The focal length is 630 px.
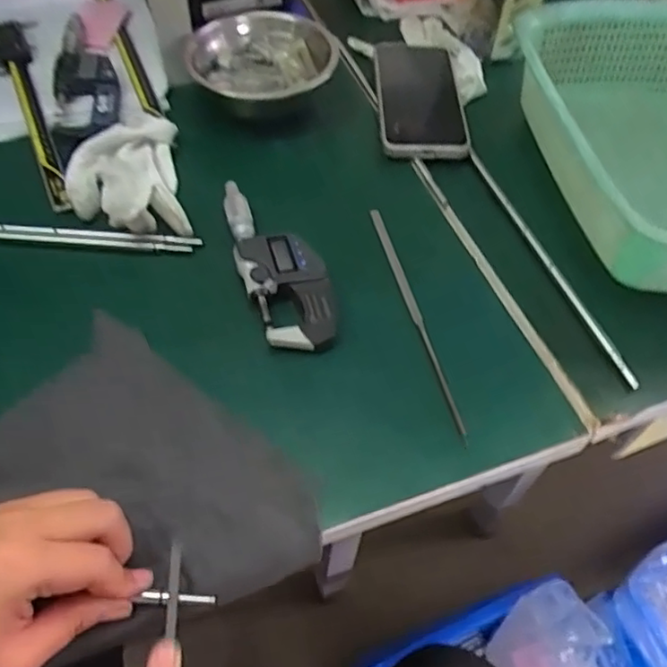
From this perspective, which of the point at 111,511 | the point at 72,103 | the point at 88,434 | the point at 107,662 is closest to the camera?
the point at 111,511

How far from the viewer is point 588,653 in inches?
26.94

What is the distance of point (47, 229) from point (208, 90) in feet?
0.51

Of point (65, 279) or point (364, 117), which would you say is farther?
point (364, 117)

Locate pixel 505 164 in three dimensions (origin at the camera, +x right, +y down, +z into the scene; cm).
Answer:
(16.2, -16.0, 59.8)

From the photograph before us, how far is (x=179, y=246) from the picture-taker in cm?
44.3

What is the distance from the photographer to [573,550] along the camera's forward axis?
1040 millimetres

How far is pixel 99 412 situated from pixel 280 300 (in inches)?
5.25

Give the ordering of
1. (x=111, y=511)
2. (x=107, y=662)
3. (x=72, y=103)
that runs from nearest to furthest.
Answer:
1. (x=111, y=511)
2. (x=107, y=662)
3. (x=72, y=103)

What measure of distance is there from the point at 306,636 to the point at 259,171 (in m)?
0.72

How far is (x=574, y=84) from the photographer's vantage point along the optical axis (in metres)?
0.57

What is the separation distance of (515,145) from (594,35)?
0.11 m

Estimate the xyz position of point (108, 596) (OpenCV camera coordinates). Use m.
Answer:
(-0.106, 0.124, 0.299)

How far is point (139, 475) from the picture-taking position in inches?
13.76

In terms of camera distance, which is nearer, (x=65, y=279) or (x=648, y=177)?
(x=65, y=279)

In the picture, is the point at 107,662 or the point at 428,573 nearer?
the point at 107,662

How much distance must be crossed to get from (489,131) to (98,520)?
476mm

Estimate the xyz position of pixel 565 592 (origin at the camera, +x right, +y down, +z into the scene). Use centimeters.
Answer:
(25.5, 28.5, 69.7)

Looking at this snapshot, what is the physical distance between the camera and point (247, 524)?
1.117ft

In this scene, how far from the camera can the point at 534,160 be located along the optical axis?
596 mm

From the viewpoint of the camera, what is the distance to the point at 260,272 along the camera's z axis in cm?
41.2

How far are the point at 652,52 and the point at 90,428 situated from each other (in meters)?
0.56

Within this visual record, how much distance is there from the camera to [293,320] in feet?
1.34
